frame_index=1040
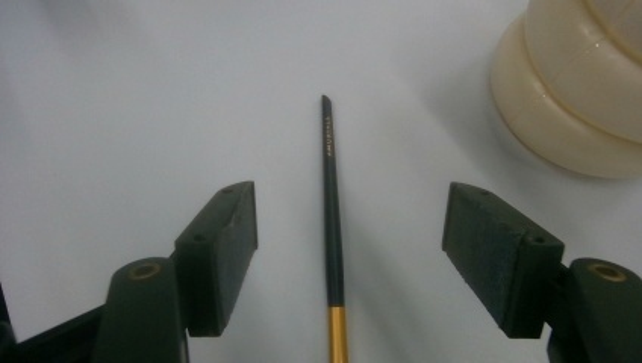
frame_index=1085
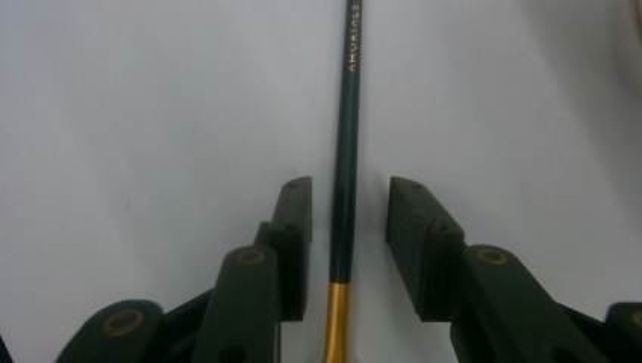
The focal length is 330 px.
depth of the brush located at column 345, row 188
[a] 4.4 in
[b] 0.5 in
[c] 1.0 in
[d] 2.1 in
a
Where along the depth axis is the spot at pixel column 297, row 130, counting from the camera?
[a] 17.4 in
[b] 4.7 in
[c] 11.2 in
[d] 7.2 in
b
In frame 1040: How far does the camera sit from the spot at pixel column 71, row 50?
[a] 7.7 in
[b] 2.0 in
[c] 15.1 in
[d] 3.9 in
a
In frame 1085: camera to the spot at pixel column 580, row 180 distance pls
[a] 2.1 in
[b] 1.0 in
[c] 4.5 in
c
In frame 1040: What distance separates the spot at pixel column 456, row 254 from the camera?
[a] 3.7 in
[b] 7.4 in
a
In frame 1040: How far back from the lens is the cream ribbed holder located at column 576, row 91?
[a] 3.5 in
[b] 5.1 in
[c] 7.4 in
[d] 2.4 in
b
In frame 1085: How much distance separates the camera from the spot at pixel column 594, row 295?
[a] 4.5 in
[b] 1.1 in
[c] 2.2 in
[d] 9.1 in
a
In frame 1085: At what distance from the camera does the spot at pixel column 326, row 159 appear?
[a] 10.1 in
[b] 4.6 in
b
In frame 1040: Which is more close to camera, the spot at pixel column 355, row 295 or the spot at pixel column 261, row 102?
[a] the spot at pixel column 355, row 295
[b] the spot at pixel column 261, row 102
a
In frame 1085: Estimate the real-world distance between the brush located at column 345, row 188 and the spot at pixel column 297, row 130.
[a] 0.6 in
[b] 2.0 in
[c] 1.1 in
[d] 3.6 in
c
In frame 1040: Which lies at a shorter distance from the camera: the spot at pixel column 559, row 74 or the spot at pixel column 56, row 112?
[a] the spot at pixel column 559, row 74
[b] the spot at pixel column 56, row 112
a
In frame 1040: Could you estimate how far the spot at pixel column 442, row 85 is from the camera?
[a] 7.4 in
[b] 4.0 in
a
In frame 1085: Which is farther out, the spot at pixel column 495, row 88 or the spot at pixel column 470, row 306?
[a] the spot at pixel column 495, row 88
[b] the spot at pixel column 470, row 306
a
